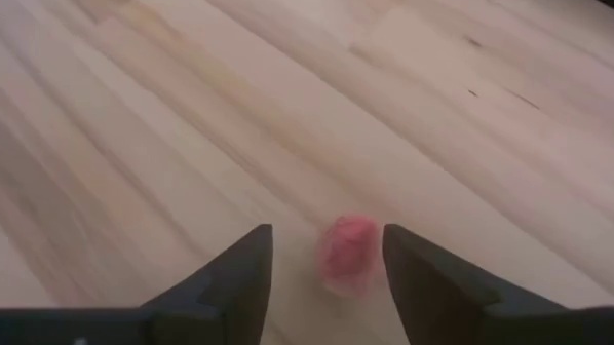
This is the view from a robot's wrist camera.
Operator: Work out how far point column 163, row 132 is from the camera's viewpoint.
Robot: The camera is 15.1 cm from point column 163, row 132.
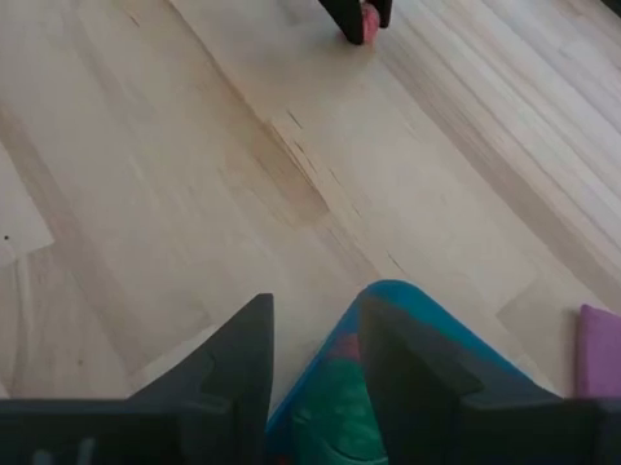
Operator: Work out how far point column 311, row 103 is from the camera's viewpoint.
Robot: The camera is 28.5 cm from point column 311, row 103.
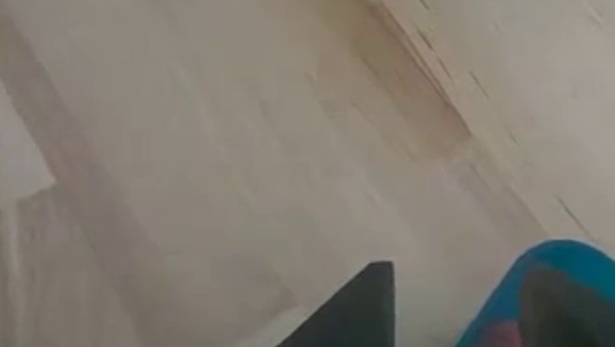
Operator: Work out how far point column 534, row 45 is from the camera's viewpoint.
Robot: The camera is 26.5 cm from point column 534, row 45.
